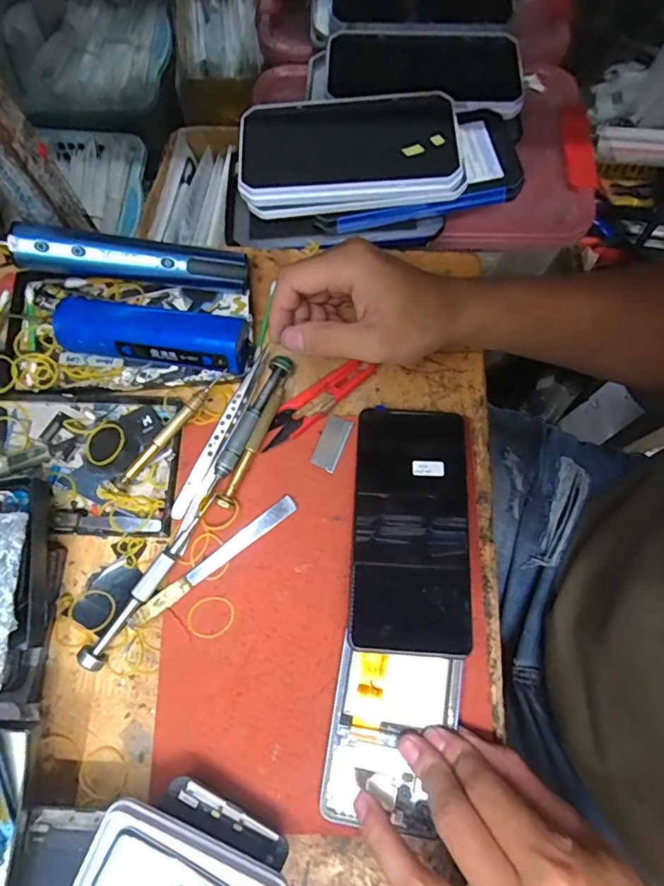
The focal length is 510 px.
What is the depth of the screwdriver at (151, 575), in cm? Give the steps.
Opposite edges: (211, 490), (84, 669)
Real size across the line of sight ≈ 14.2 cm
Size in the image = √((211 - 84)² + (669 - 490)²) = 219 px
Distance = focal length · real size / size in the image = 510 · 14.2 / 219 = 33.1 cm
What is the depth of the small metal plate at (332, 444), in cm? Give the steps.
Opposite edges: (342, 418), (320, 468)
Real size across the line of sight ≈ 3.9 cm
Size in the image = √((342 - 320)² + (468 - 418)²) = 55 px
Distance = focal length · real size / size in the image = 510 · 3.9 / 55 = 36.2 cm
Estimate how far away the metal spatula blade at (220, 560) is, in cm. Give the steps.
Opposite edges: (128, 628), (293, 501)
Real size across the line of sight ≈ 13.7 cm
Size in the image = √((293 - 128)² + (628 - 501)²) = 208 px
Distance = focal length · real size / size in the image = 510 · 13.7 / 208 = 33.6 cm
